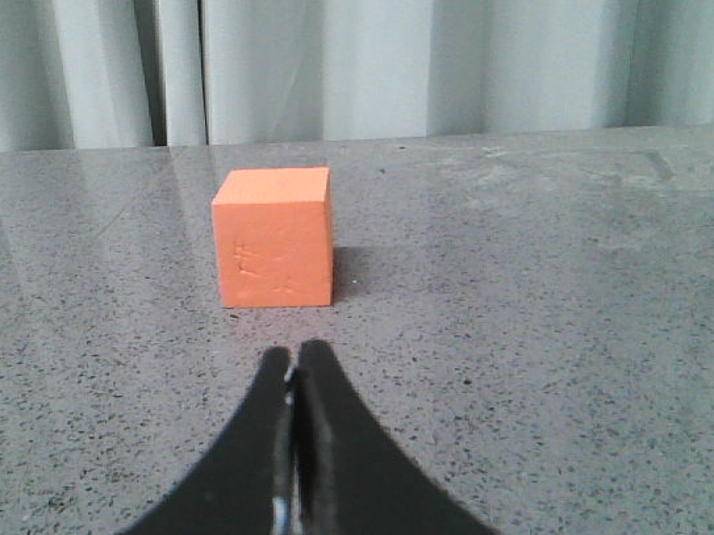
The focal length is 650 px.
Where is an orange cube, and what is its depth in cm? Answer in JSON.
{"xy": [274, 232], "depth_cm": 33.6}
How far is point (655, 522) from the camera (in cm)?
20.7
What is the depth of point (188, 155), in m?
0.658
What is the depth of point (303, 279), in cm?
34.5
